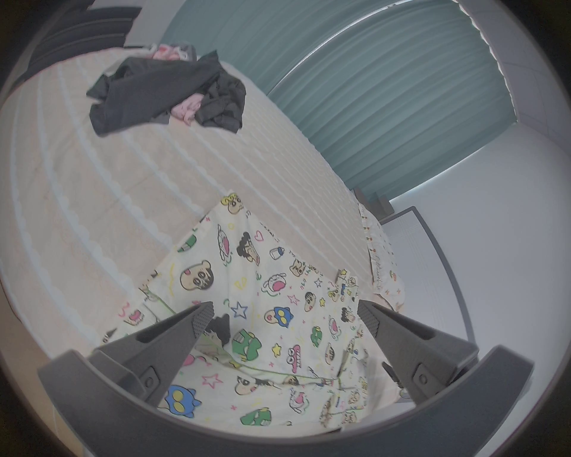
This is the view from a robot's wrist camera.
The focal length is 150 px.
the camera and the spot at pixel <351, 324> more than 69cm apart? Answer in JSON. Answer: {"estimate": false}
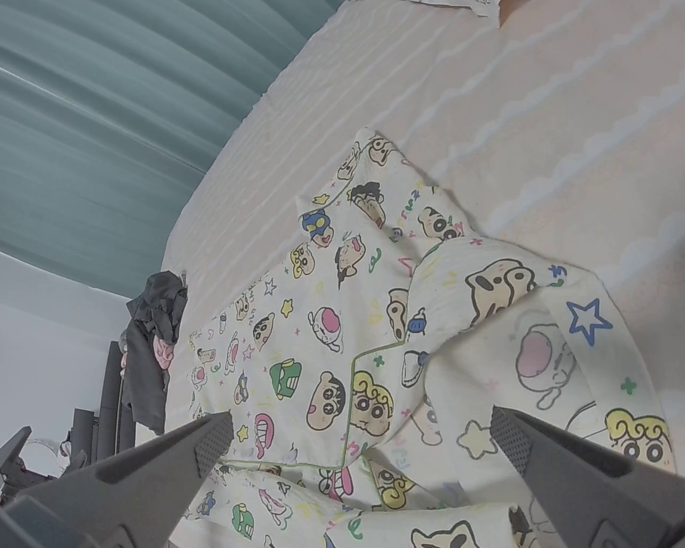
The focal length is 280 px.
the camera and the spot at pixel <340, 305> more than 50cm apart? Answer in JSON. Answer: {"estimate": false}
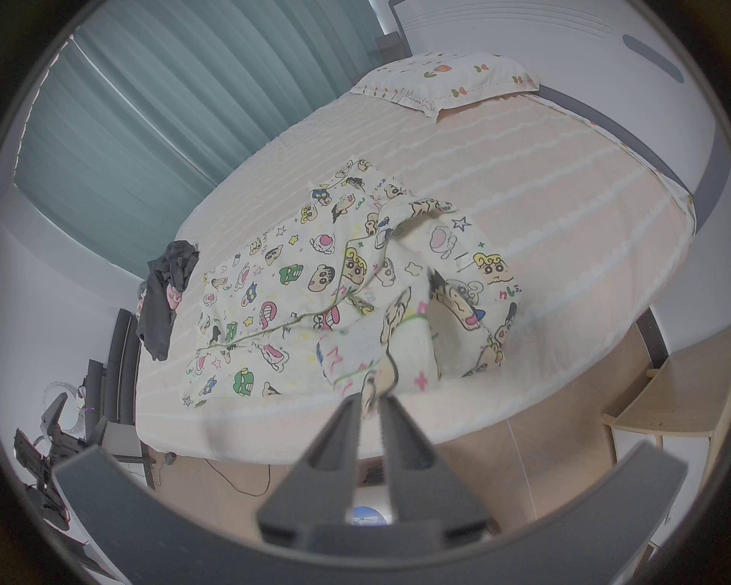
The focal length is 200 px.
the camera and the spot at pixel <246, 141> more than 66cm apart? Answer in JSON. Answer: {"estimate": true}
